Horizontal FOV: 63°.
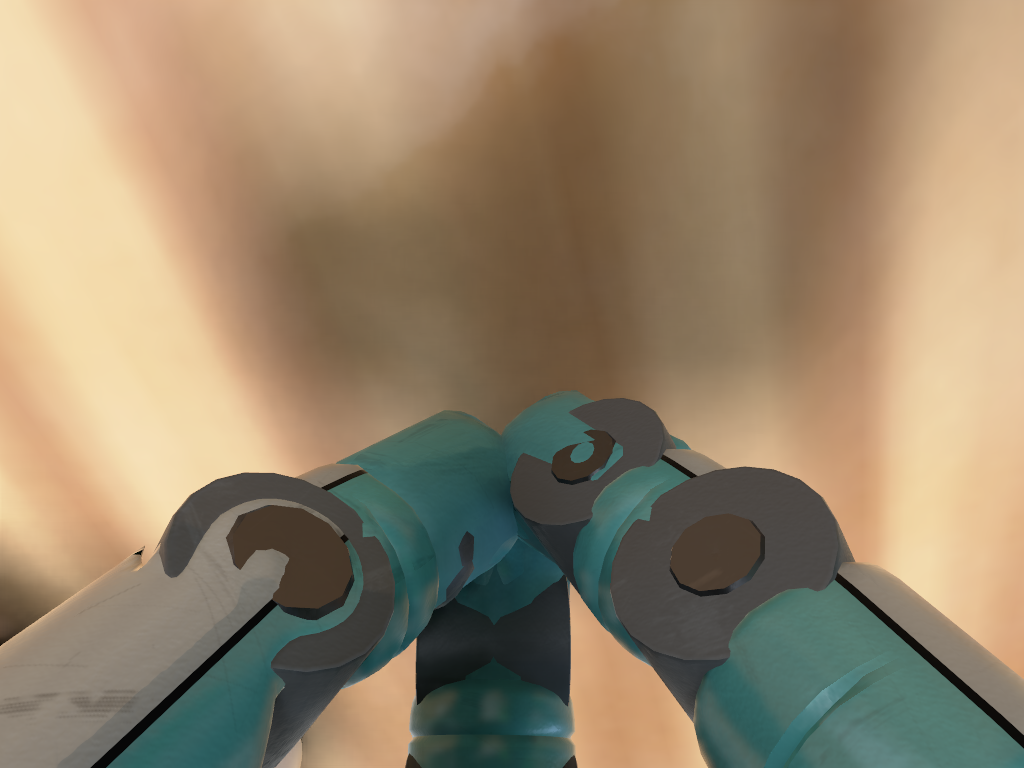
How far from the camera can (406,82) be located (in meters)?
0.12

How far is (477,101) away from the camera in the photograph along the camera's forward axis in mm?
121

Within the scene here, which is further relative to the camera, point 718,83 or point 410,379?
point 410,379

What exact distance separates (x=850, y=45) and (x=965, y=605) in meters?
0.13

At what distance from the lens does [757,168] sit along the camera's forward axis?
0.416 feet

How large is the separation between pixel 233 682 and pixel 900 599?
55 millimetres

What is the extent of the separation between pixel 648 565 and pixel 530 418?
3.4 centimetres

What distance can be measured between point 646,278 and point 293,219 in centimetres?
5.7

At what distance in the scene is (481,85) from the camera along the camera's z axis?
0.12m

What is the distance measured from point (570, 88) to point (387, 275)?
0.04 m

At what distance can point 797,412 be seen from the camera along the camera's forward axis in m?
0.15

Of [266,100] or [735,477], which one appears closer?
[735,477]

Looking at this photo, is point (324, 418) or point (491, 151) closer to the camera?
point (491, 151)

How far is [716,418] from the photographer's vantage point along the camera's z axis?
0.15 m

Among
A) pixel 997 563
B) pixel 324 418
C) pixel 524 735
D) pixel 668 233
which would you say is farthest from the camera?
pixel 997 563

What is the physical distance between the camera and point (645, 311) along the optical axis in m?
0.14

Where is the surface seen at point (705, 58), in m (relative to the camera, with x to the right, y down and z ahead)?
(0.027, -0.045, 0.117)

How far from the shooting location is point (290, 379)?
0.489 ft

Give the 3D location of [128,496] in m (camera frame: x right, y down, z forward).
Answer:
(-0.075, 0.022, 0.165)

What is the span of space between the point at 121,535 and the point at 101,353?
0.04 m

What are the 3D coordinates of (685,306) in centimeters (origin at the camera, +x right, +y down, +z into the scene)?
(2.9, -1.3, 14.1)

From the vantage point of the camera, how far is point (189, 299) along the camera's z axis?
13.9cm

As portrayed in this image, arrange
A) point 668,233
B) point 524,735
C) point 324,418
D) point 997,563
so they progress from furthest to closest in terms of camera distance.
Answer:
point 997,563 → point 324,418 → point 668,233 → point 524,735
